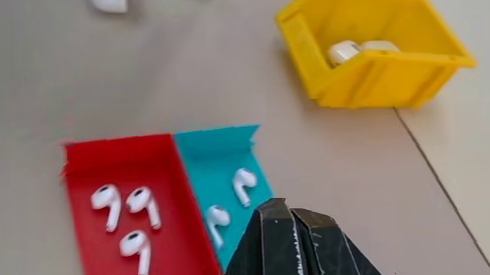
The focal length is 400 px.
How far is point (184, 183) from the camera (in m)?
0.28
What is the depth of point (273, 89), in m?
0.40
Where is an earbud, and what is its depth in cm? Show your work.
Position in the image: (107, 196)
Edges: (99, 189), (117, 219)
Apparent size = √((117 - 99)² + (219 - 189)²) = 35 px
Physical size ≈ 2.4 cm
Depth = focal length · physical size / apparent size = 400 · 2.4 / 35 = 27.4 cm
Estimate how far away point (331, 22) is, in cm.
43.4
